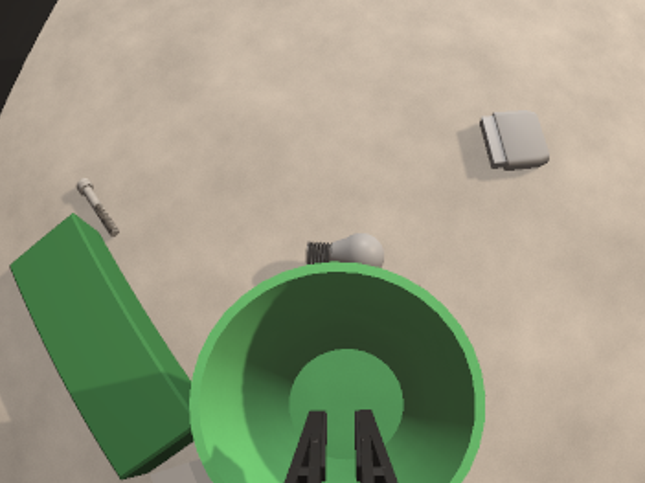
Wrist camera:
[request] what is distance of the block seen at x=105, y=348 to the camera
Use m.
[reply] About 0.209m
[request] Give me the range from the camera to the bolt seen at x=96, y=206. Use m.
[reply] About 0.262m
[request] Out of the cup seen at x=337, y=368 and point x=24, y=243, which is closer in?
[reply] The cup seen at x=337, y=368
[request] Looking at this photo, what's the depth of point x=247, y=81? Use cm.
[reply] About 29.0cm
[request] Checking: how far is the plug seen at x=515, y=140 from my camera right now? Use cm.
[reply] About 25.2cm
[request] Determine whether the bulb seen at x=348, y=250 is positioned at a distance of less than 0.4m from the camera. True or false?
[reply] True
